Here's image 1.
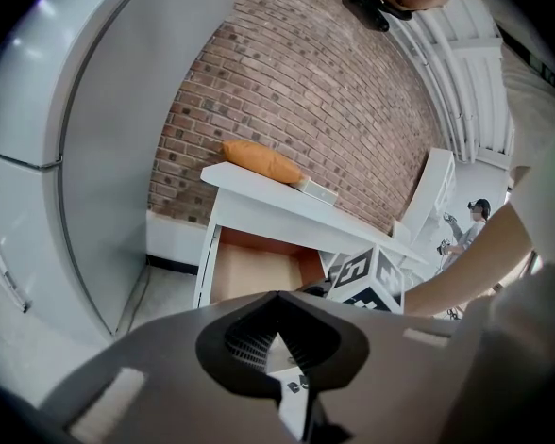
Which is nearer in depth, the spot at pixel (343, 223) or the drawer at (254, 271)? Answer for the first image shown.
spot at pixel (343, 223)
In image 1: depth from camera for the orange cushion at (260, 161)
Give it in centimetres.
57.2
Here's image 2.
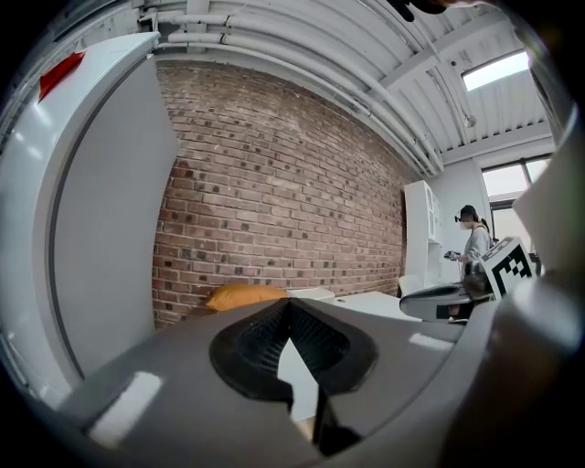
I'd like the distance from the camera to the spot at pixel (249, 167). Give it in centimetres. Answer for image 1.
58.2
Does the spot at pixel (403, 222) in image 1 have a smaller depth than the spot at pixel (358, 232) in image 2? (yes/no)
no
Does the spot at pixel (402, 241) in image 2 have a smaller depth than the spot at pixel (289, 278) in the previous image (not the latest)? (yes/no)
no
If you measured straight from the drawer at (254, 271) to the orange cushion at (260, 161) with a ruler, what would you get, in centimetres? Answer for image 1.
43.6
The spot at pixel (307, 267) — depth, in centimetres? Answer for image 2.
85.7
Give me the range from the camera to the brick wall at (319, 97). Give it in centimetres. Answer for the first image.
65.3
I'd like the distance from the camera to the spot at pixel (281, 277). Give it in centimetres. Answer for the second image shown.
78.3
